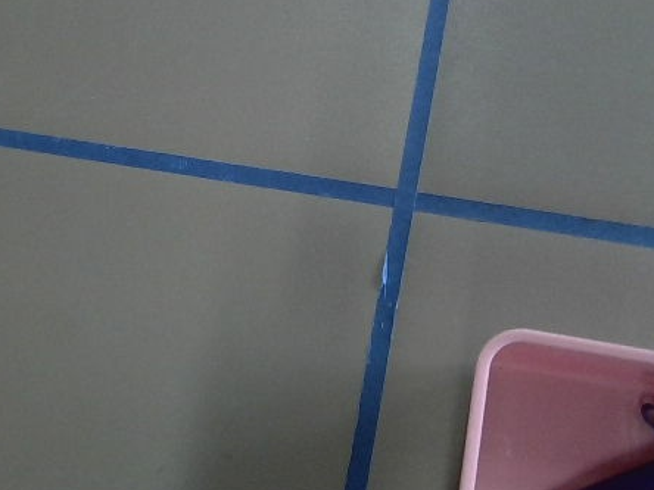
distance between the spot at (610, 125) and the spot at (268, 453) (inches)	9.2
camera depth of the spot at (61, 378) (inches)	13.8
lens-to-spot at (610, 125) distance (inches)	13.3
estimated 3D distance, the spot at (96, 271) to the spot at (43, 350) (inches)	1.9
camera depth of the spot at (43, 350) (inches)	13.9
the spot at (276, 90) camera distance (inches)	14.3
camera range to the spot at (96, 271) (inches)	14.1
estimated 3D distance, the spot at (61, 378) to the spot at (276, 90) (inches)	7.3
